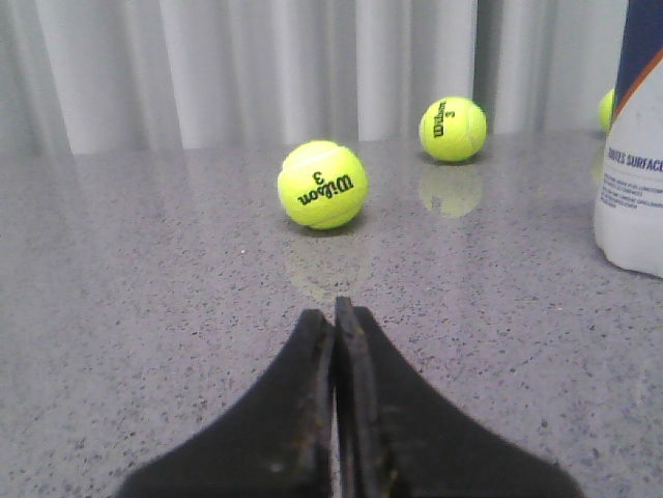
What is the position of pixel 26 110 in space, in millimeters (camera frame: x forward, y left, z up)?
(664, 397, 150)

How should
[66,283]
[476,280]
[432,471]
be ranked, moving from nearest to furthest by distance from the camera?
[432,471], [476,280], [66,283]

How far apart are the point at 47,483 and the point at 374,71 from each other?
544 mm

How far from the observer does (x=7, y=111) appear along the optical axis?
0.655m

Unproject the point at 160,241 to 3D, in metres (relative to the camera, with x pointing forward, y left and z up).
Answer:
(0.393, 0.133, -0.012)

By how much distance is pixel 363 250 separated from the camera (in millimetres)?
357

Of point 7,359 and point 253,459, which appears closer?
point 253,459

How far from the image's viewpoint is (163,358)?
257mm

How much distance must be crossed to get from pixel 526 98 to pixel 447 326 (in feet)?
1.572

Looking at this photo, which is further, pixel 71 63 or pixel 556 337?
pixel 71 63

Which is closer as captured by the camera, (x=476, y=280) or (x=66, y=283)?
(x=476, y=280)

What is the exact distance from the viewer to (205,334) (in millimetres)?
273

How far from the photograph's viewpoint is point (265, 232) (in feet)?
1.297

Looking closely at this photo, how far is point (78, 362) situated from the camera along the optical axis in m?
0.257

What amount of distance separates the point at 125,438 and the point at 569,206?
0.354 m

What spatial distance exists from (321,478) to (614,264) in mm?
309

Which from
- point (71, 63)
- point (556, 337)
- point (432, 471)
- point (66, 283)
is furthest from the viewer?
point (71, 63)

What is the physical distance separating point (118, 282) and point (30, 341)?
0.067 m

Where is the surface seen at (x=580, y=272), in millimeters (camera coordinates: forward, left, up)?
(312, -151, -28)

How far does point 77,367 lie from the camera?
0.833 ft

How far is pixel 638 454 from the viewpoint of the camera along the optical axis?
18.8 centimetres

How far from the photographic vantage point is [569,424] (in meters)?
0.203

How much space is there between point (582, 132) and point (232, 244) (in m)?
0.471
